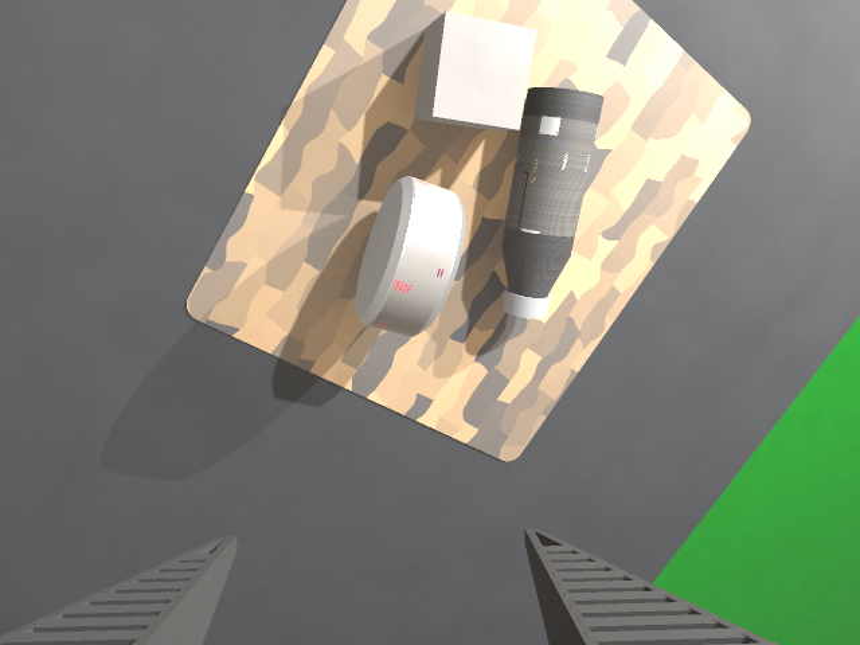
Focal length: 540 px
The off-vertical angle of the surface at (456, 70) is 90 degrees.
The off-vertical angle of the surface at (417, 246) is 72 degrees.
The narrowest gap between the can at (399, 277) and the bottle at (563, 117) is 40 mm.
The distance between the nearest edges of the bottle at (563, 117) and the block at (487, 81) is 12 mm.
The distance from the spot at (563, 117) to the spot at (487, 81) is 50 mm.
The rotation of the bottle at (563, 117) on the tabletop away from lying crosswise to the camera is 83 degrees.
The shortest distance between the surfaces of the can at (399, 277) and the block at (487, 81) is 32 mm.
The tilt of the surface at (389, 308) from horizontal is 31 degrees.
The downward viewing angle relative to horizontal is 67 degrees.
